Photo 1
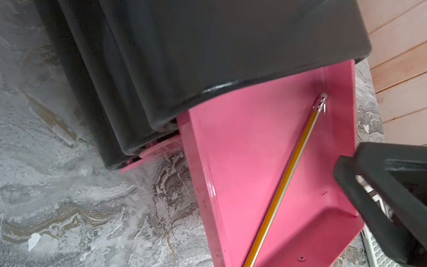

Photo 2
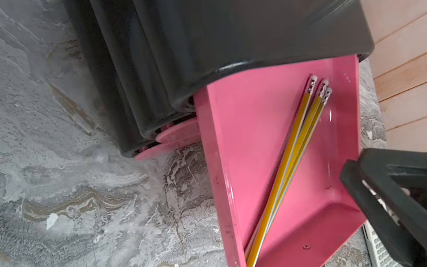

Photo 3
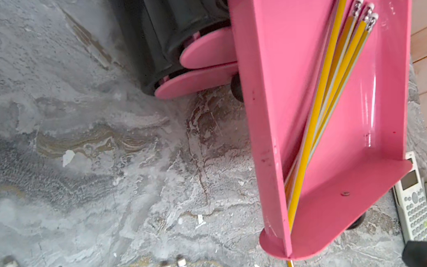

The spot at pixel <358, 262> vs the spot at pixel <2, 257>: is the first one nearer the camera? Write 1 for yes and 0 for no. 0
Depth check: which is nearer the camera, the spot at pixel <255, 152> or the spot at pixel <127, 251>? spot at pixel <255, 152>
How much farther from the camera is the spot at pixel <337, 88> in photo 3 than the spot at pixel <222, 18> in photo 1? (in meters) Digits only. 0.072
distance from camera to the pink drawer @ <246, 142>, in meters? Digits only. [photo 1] 0.202
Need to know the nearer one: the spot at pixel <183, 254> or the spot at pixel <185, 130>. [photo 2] spot at pixel <185, 130>
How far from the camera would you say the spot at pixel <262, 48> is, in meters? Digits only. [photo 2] 0.152
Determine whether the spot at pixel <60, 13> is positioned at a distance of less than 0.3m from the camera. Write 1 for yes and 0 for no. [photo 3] 1
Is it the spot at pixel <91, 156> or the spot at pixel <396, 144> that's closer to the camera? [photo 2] spot at pixel <91, 156>
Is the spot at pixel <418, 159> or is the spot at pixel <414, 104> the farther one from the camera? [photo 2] spot at pixel <414, 104>
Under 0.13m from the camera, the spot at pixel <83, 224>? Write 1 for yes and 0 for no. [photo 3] 0
